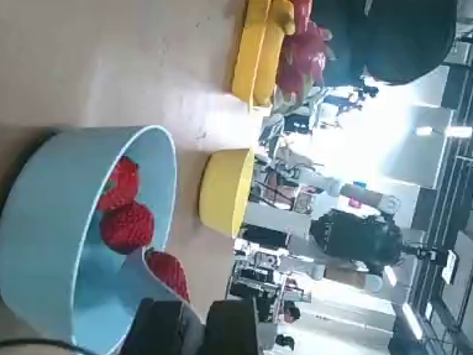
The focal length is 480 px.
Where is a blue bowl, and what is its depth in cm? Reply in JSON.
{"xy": [61, 280], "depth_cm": 18.2}
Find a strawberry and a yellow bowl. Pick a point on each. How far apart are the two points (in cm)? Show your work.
Strawberry: at (127, 226), depth ≈ 25.2 cm
Yellow bowl: at (222, 197), depth ≈ 56.2 cm
Offset in the image plane ≈ 4.6 cm
Depth offset = 56.2 − 25.2 = 31.0 cm
Total distance = √(offset in the image plane² + depth offset²) = √(4.6² + 31.0²) = 31.3 cm
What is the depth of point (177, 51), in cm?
39.1
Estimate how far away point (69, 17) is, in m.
0.226
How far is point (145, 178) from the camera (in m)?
0.283
